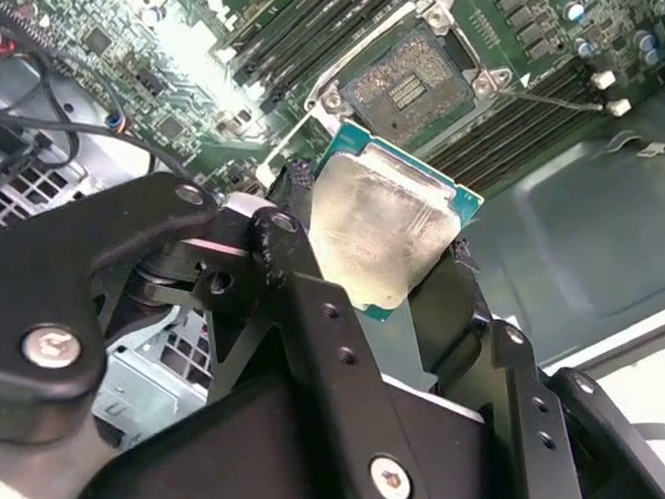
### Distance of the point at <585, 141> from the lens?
306 mm

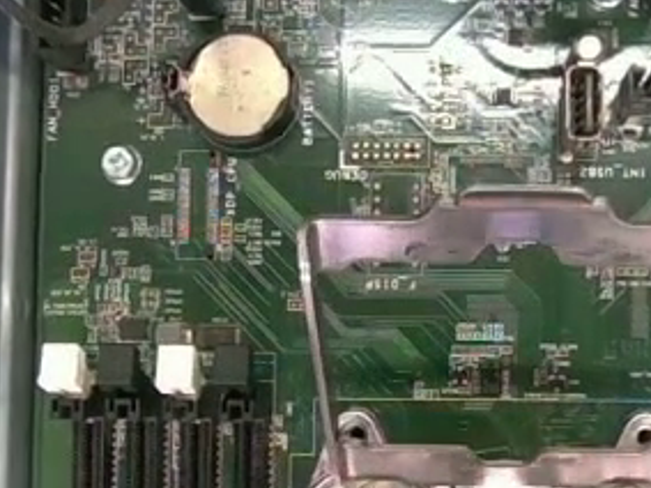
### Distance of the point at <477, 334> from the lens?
172 mm

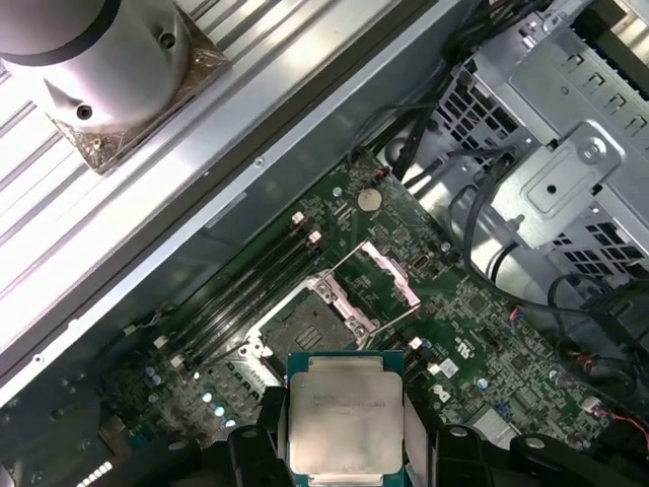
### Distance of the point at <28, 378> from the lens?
185 mm

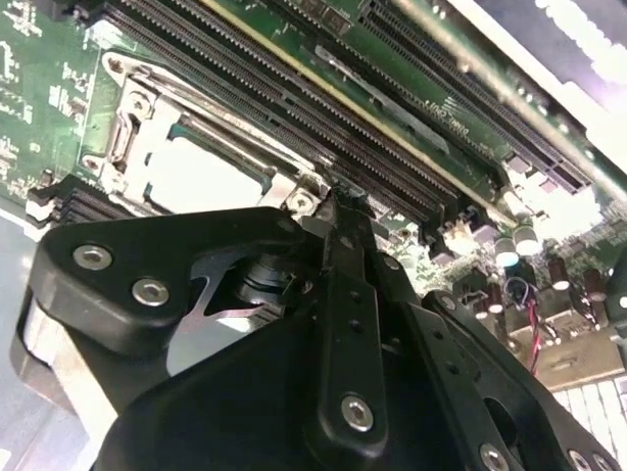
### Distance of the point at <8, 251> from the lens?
202 mm

